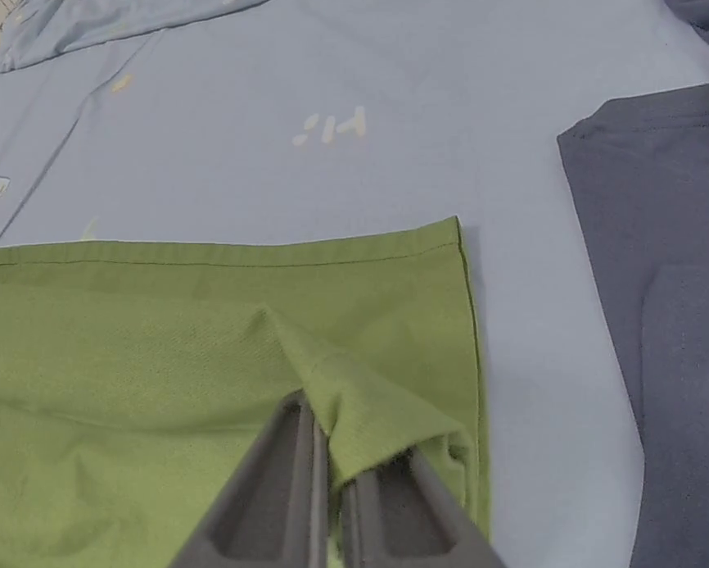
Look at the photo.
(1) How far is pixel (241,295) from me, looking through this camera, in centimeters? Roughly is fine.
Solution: 21 cm
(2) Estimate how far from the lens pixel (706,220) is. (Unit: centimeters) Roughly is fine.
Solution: 16 cm
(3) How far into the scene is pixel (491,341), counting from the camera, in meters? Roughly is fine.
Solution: 0.18 m
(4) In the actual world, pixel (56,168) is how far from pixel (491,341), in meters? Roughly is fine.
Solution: 0.41 m
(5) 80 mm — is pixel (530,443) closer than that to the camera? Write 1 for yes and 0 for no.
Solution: 0
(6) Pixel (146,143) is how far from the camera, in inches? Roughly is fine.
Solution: 13 in
